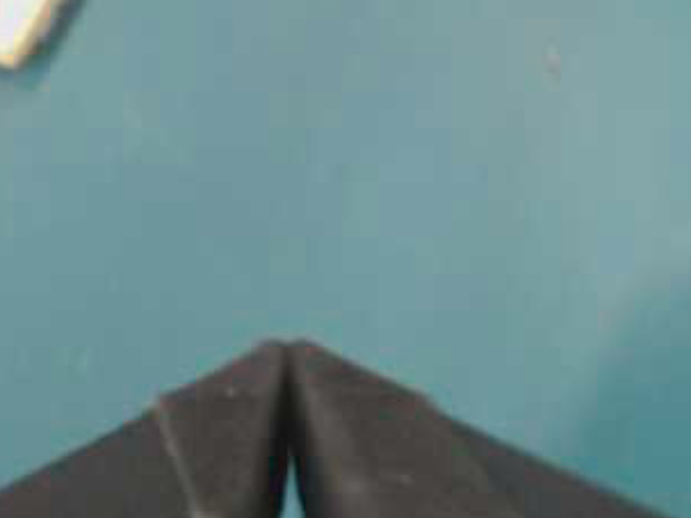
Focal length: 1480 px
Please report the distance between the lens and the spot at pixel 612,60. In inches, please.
11.5in.
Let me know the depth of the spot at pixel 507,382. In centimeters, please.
26.4cm.
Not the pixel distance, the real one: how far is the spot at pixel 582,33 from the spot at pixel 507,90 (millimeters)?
21mm.
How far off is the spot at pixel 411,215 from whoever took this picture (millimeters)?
271mm.
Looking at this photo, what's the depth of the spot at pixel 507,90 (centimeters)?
28.4cm.
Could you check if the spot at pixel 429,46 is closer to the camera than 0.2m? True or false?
False.
